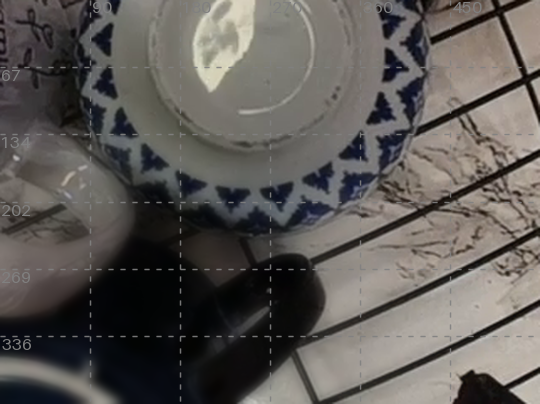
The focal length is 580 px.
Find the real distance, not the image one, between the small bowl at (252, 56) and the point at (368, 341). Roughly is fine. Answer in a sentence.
That's roughly 5 in.

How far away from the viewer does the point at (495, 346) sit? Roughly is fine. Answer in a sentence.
I'd say 9 in.

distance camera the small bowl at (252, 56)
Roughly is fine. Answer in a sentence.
The camera is 5 in from the small bowl at (252, 56).

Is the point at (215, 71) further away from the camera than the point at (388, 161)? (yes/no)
no

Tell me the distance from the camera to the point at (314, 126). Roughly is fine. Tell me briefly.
Looks like 5 in.

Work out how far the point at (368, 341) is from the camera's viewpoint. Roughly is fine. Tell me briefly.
Estimated at 9 in.

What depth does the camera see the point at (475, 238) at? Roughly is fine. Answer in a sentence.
It's about 9 in away.

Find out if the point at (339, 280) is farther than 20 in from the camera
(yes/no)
no

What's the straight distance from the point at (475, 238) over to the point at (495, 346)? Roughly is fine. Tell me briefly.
Around 2 in.

